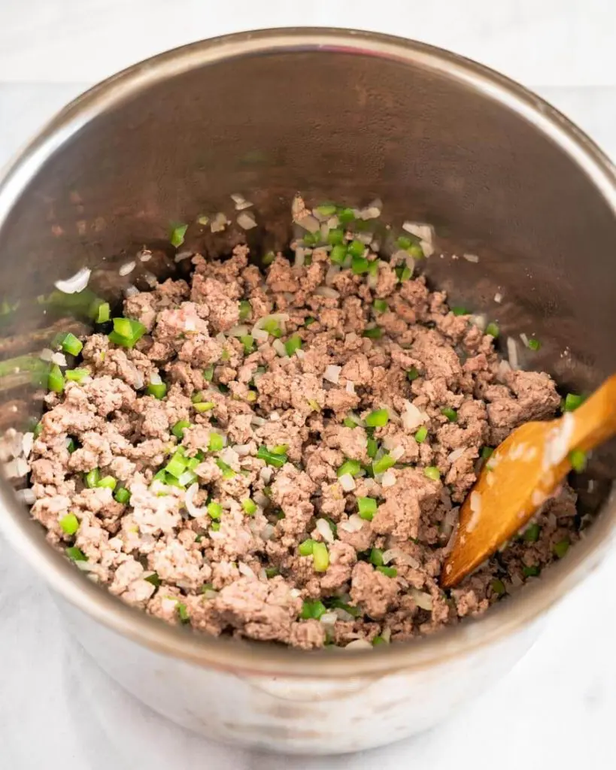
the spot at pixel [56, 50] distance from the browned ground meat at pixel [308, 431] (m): 0.237
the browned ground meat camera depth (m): 0.515
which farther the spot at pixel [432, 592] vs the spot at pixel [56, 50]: spot at pixel [56, 50]
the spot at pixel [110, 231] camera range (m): 0.515
